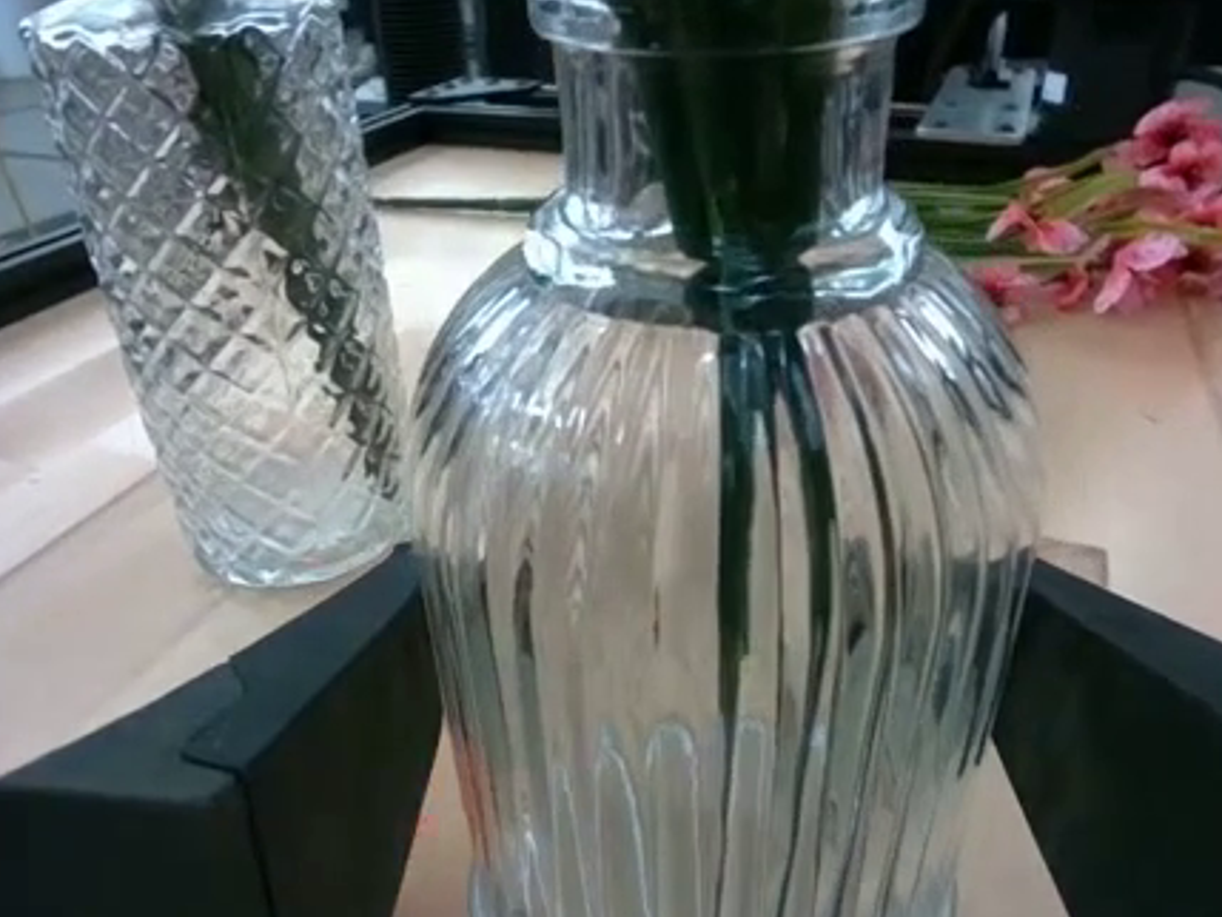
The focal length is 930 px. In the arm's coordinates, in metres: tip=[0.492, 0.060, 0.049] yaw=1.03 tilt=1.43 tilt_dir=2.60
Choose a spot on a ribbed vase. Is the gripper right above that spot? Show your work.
Ribbed vase: pixel (724, 559)
Spot straight below the gripper: (698, 890)
Gap right in the picture ≈ -0.002 m
Gap up in the picture ≈ -0.028 m (as if seen from straight overhead; perspective puts the point's pixel above the landing spot)
Picture right, in the arm's axes = (cos(yaw), sin(yaw)) = (cos(1.03), sin(1.03)) = (0.515, 0.857)
Picture up, in the arm's axes = (-sin(yaw), cos(yaw)) = (-0.857, 0.515)
Move = gap right × picture right + gap up × picture up = -0.002 × (0.515, 0.857) + (-0.028) × (-0.857, 0.515) = (0.023, -0.016) m
Goal = tip + move = (0.492, 0.060) + (0.023, -0.016) = (0.515, 0.044) m
Distance to move = √(0.023² + (-0.016)²) = 0.028 m
Lined up (within 0.02 m)? 0.028 ≥ 0.02, so no
